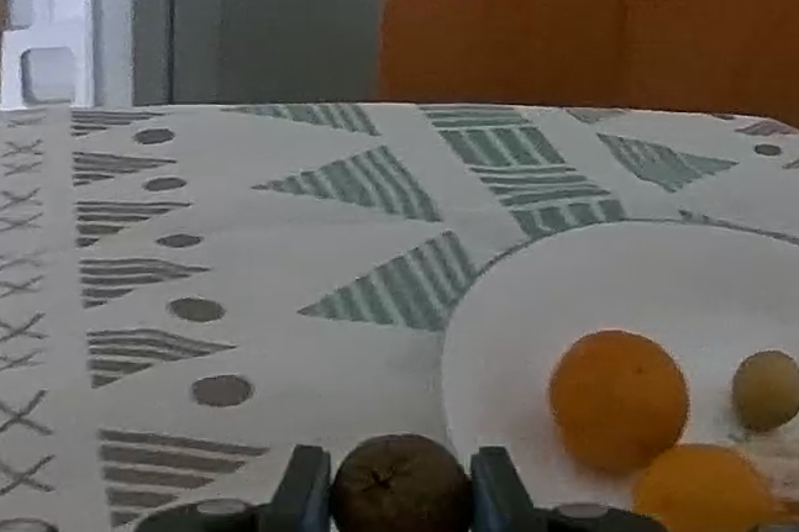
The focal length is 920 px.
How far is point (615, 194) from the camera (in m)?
0.417
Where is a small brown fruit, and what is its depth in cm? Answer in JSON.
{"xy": [398, 488], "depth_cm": 13.4}
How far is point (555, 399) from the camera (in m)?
0.266
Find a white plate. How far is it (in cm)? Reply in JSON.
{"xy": [706, 293], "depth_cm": 32.2}
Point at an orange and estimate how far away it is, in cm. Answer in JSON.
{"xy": [616, 394], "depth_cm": 25.4}
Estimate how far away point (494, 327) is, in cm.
27.7
